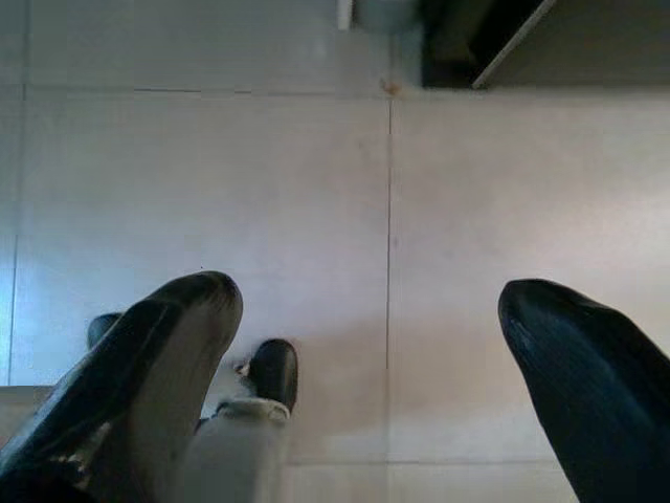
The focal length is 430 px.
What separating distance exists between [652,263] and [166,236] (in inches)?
30.01

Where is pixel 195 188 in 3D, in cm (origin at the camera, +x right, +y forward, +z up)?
(-22.0, 65.4, 9.2)

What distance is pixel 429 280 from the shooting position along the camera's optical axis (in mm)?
655

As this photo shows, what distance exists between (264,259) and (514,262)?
0.388 metres

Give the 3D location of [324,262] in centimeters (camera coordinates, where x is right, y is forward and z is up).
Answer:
(-2.0, 65.4, -2.3)

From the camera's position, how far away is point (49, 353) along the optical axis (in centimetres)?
65.2

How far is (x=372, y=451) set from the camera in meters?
0.655

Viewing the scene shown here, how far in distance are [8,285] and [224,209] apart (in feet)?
1.176

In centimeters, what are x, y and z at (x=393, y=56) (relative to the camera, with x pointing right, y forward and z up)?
(8.8, 66.3, 30.1)

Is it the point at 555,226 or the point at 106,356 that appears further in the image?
the point at 555,226

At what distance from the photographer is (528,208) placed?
0.659 meters

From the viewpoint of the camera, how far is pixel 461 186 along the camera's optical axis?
65.7 centimetres

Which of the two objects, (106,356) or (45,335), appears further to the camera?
(45,335)

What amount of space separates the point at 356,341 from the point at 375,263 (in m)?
0.123

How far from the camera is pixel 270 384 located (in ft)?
1.943

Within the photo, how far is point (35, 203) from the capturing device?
657 mm

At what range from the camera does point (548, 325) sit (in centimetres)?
8.2

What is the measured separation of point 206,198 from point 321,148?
195 millimetres

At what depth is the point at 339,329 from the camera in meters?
0.653

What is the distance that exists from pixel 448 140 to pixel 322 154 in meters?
0.197
